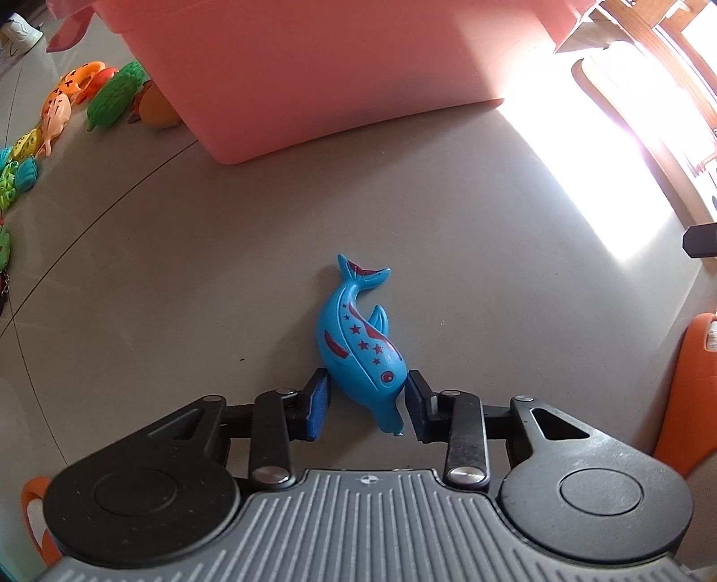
Of the spot at <340, 450> and the spot at <346, 150>, the shallower in depth is the spot at <340, 450>.
In this photo, of the spot at <617, 184> and the spot at <91, 298>, the more distant one is the spot at <617, 184>.
Between the spot at <209, 483> and the spot at <252, 82>, the greater distance from the camera belongs to the spot at <252, 82>.
Measured from the camera, the spot at <379, 15> is 10.3 centimetres away.
